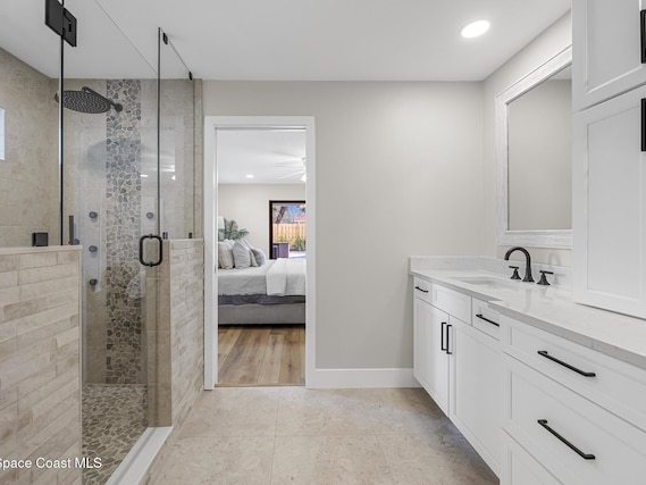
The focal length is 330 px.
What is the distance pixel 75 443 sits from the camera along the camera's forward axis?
3.94ft

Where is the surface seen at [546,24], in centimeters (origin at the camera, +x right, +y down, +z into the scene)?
(133, -130, 203)

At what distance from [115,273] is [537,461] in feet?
6.30

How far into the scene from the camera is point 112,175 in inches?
62.5

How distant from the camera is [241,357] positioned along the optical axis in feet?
10.9

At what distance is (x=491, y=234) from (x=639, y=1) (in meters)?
1.72

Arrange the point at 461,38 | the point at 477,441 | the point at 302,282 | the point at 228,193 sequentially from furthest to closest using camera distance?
the point at 228,193 → the point at 302,282 → the point at 461,38 → the point at 477,441

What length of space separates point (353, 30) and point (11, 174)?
6.32 ft

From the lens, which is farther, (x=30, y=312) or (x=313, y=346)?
(x=313, y=346)

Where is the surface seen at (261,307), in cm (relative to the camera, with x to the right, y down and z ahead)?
(-82, 86, 436)

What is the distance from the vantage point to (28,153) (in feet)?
3.34

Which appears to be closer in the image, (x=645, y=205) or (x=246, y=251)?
(x=645, y=205)

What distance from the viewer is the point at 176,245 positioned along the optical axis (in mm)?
2099

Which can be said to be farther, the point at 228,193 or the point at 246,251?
the point at 228,193

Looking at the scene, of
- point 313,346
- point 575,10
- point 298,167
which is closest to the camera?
point 575,10

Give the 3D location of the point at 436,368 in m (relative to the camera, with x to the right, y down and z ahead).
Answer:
(0.75, 0.84, 2.24)

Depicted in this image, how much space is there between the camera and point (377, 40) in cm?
217

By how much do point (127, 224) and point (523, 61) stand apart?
270 centimetres

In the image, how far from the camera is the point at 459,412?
192 cm

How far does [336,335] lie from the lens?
273cm

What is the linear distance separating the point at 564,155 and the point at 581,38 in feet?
2.36

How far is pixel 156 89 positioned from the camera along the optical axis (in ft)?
6.62

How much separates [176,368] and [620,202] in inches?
92.8
